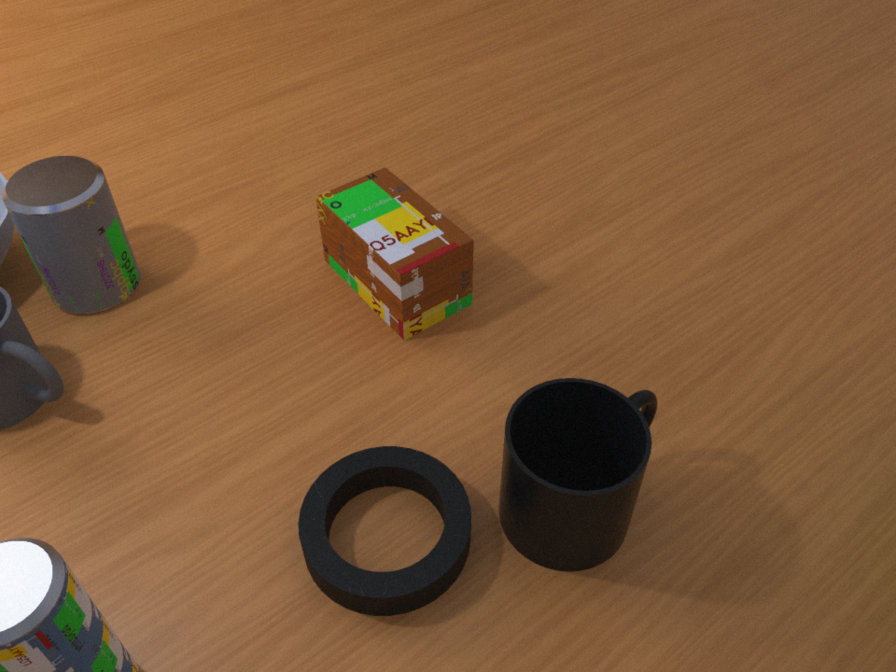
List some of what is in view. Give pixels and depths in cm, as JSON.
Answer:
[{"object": "mug", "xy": [573, 455], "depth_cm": 56.1}]

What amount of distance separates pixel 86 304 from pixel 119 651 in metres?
0.323

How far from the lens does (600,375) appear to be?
24.60 inches

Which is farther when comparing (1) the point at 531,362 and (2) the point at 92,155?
(2) the point at 92,155

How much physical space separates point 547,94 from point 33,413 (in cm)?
61.9

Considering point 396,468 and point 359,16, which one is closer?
point 396,468

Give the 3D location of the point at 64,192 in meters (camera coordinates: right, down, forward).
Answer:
(-0.286, -0.107, 0.606)

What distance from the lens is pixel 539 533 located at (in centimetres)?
48.9

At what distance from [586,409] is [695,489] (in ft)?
0.337

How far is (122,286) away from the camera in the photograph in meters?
0.671

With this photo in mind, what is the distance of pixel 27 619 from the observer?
352 mm

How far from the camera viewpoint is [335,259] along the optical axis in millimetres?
696

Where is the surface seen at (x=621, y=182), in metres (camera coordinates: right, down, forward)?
(0.170, -0.151, 0.799)

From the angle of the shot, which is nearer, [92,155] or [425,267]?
[425,267]

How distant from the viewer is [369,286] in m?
0.659

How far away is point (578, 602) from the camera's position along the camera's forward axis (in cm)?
49.7

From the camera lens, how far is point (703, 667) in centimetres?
47.0

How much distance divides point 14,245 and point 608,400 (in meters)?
0.556
